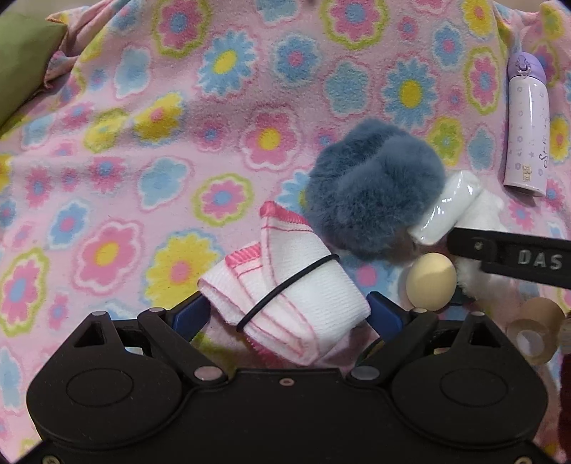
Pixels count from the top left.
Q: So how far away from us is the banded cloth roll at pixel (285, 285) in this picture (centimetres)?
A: 11.1cm or so.
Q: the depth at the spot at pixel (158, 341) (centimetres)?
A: Estimated at 7.1cm.
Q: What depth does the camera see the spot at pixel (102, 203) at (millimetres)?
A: Somewhere near 196mm.
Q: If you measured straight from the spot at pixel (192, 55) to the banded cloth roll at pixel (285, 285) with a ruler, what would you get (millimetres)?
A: roughly 252mm
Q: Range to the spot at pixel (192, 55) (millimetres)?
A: Somewhere near 217mm.
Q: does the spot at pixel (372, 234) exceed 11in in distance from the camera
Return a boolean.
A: False
